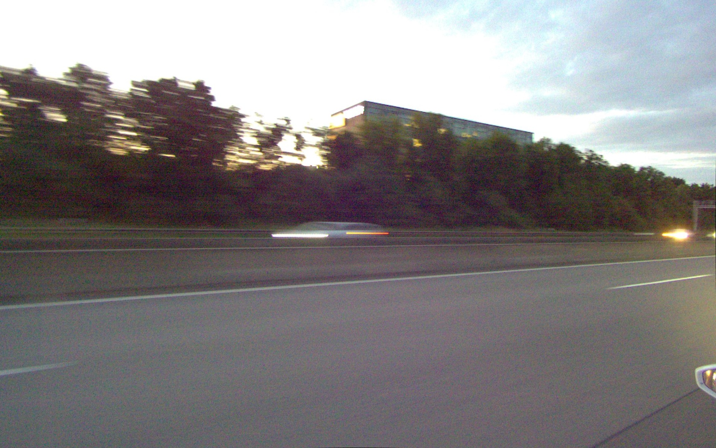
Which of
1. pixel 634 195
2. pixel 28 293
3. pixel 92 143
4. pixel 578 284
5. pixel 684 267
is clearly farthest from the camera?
pixel 634 195

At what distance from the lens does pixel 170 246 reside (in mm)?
9907

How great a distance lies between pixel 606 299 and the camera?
7.77 meters

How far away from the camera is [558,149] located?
63355mm

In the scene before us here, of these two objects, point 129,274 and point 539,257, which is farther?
point 539,257

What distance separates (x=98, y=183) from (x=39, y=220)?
185 inches

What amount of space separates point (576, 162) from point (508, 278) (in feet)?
221

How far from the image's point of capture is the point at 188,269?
8172 mm

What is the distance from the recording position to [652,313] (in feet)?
21.8

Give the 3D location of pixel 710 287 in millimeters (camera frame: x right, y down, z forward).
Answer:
(9196, 1527, 9646)

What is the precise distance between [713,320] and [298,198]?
31.7m

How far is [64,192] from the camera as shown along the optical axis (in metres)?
27.0

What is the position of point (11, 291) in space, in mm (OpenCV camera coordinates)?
(-6271, 1104, 6582)

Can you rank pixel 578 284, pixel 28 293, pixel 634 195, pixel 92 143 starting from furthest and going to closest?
1. pixel 634 195
2. pixel 92 143
3. pixel 578 284
4. pixel 28 293

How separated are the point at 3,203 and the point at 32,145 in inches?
197

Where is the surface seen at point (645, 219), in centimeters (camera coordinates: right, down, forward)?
(6026, -139, 7767)

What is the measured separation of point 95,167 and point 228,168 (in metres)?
10.2

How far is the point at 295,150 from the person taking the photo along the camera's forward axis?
42264 mm

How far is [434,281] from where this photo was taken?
983 centimetres

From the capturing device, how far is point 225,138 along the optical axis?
30894 mm

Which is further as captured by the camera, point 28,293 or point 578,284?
point 578,284

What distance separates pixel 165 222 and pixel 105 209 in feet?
19.5

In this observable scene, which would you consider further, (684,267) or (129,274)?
(684,267)
